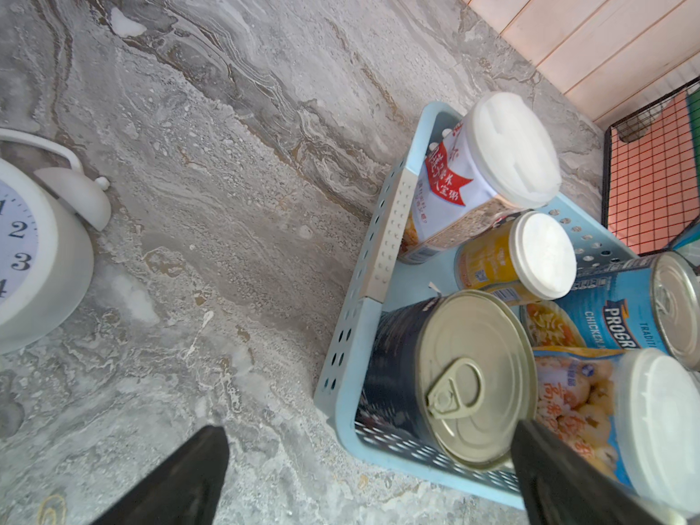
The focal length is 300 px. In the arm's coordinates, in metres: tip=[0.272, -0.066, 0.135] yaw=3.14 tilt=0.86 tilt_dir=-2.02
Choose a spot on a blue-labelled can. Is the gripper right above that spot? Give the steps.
Blue-labelled can: pixel (451, 376)
Where the gripper would land: (290, 390)
Error right in the image: about 0.059 m
Error up in the image: about 0.011 m
Image right, in the arm's axes = (cos(yaw), sin(yaw)) = (cos(3.14), sin(3.14)) = (-1.000, 0.002)
Image up, in the arm's axes = (-sin(yaw), cos(yaw)) = (-0.002, -1.000)
Move = error right * image right + error up * image up = 0.059 * (-1.000, 0.002) + 0.011 * (-0.002, -1.000) = (-0.059, -0.011) m
Goal = tip + move = (0.272, -0.066) + (-0.059, -0.011) = (0.213, -0.077) m
Length of the move = sqrt((-0.059)^2 + (-0.011)^2) = 0.060 m
Lined up (within 0.02 m)? 0.060 >= 0.02, so no
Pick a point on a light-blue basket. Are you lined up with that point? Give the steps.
Light-blue basket: pixel (370, 295)
Where the gripper would land: (290, 390)
Error right in the image: about 0.025 m
Error up in the image: about 0.050 m
Image right, in the arm's axes = (cos(yaw), sin(yaw)) = (cos(3.14), sin(3.14)) = (-1.000, 0.002)
Image up, in the arm's axes = (-sin(yaw), cos(yaw)) = (-0.002, -1.000)
Move = error right * image right + error up * image up = 0.025 * (-1.000, 0.002) + 0.050 * (-0.002, -1.000) = (-0.025, -0.050) m
Goal = tip + move = (0.272, -0.066) + (-0.025, -0.050) = (0.247, -0.116) m
Length of the move = sqrt((-0.025)^2 + (-0.050)^2) = 0.056 m
Lined up (within 0.02 m)? 0.056 >= 0.02, so no
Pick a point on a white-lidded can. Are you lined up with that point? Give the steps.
White-lidded can: pixel (491, 174)
Where the gripper would land: (290, 390)
Error right in the image: about 0.069 m
Error up in the image: about 0.103 m
Image right, in the arm's axes = (cos(yaw), sin(yaw)) = (cos(3.14), sin(3.14)) = (-1.000, 0.002)
Image up, in the arm's axes = (-sin(yaw), cos(yaw)) = (-0.002, -1.000)
Move = error right * image right + error up * image up = 0.069 * (-1.000, 0.002) + 0.103 * (-0.002, -1.000) = (-0.069, -0.103) m
Goal = tip + move = (0.272, -0.066) + (-0.069, -0.103) = (0.203, -0.169) m
Length of the move = sqrt((-0.069)^2 + (-0.103)^2) = 0.124 m
Lined up (within 0.02 m)? 0.124 >= 0.02, so no
